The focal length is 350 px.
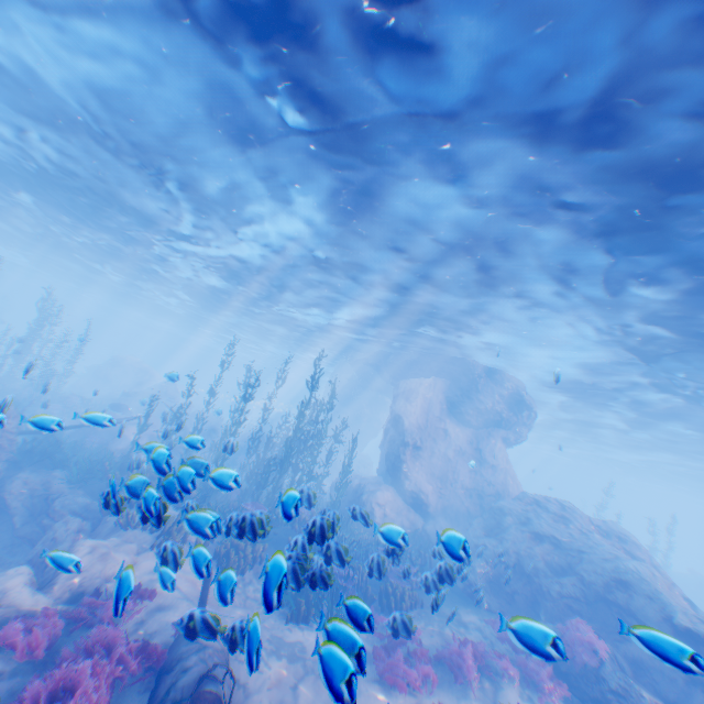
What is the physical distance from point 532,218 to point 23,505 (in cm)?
1966

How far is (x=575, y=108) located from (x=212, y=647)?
12.9 m

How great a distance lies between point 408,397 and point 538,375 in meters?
8.78

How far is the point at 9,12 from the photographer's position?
356 inches

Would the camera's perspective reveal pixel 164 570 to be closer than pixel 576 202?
Yes

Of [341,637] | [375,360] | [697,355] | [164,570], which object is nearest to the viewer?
[341,637]

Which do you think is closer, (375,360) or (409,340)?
(409,340)

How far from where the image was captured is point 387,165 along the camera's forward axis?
32.4 ft

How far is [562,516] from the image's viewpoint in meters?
16.8

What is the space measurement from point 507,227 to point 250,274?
1621 cm

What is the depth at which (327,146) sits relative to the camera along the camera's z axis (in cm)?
994

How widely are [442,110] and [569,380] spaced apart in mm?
19706

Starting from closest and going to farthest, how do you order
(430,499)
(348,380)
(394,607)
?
(394,607) → (430,499) → (348,380)

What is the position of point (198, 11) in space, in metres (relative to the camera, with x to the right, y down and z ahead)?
(-3.25, -7.21, 7.45)

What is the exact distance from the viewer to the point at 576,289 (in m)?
12.6

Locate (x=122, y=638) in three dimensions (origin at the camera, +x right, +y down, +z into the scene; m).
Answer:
(-4.28, 5.34, 6.56)

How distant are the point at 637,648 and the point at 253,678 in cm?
1154

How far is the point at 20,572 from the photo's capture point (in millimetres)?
7961

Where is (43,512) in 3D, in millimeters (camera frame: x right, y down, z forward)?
(-10724, 5563, 12234)

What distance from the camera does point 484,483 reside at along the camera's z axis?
2102 centimetres

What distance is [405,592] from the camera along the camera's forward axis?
1220 cm

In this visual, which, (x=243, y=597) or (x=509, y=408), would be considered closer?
(x=243, y=597)

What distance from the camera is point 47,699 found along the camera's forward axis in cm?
514
